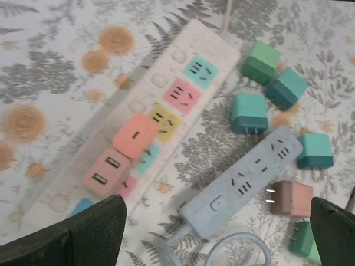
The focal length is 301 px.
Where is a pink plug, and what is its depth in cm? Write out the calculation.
Pixel: (134, 136)
Edges: (121, 152), (150, 118)
Span in pixels = sqrt((150 - 121)^2 + (152 - 118)^2) = 45 px
Actual span ≈ 4.3 cm
Depth = focal length * actual span / span in pixels = 301 * 4.3 / 45 = 28.8 cm
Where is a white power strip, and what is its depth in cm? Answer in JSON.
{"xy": [211, 43], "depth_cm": 37.3}
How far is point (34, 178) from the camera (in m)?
0.309
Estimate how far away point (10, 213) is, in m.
0.295
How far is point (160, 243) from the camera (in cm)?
27.8
